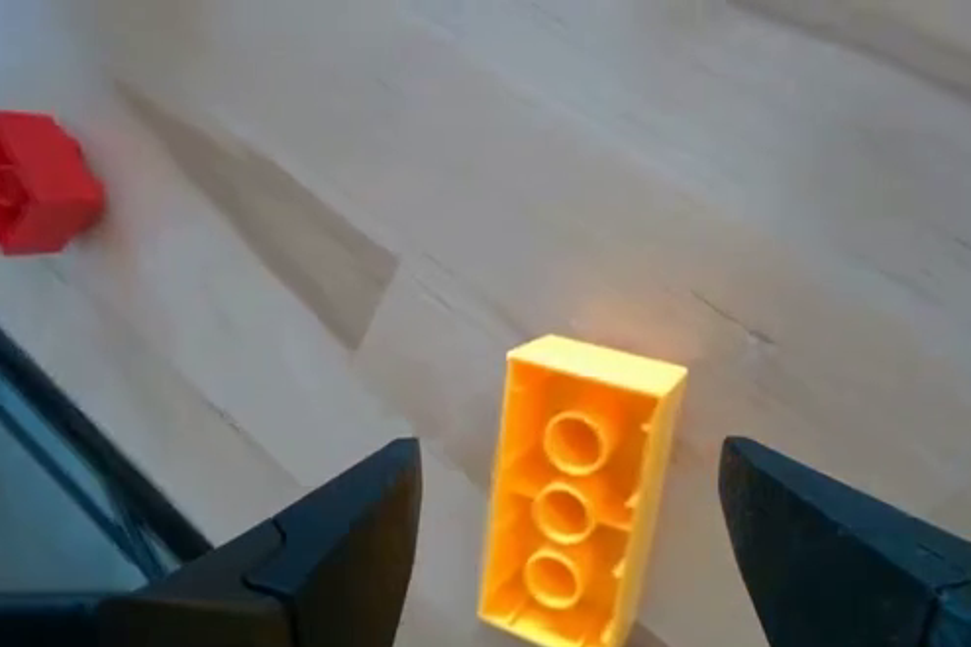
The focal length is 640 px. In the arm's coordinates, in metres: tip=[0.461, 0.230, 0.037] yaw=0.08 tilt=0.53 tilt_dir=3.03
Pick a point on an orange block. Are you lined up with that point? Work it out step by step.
Orange block: at (591, 400)
Where the gripper would land: (613, 434)
Offset right in the image ≈ -0.005 m
Offset up in the image ≈ 0.005 m
Image right, in the arm's axes = (cos(yaw), sin(yaw)) = (cos(0.08), sin(0.08)) = (0.997, 0.080)
Image up, in the arm's axes = (-sin(yaw), cos(yaw)) = (-0.080, 0.997)
Move = offset right * image right + offset up * image up = -0.005 * (0.997, 0.080) + 0.005 * (-0.080, 0.997) = (-0.005, 0.005) m
Target = tip + move = (0.461, 0.230) + (-0.005, 0.005) = (0.456, 0.235) m
Length of the move = sqrt((-0.005)^2 + 0.005^2) = 0.007 m
Lined up (within 0.02 m)? 0.007 < 0.02, so yes
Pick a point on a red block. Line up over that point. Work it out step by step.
Red block: at (38, 193)
Where the gripper would land: (613, 434)
Offset right in the image ≈ -0.180 m
Offset up in the image ≈ 0.043 m
Image right, in the arm's axes = (cos(yaw), sin(yaw)) = (cos(0.08), sin(0.08)) = (0.997, 0.080)
Image up, in the arm's axes = (-sin(yaw), cos(yaw)) = (-0.080, 0.997)
Move = offset right * image right + offset up * image up = -0.180 * (0.997, 0.080) + 0.043 * (-0.080, 0.997) = (-0.183, 0.028) m
Target = tip + move = (0.461, 0.230) + (-0.183, 0.028) = (0.278, 0.258) m
Length of the move = sqrt((-0.183)^2 + 0.028^2) = 0.185 m
Already lined up (within 0.02 m)? 0.185 >= 0.02, so no
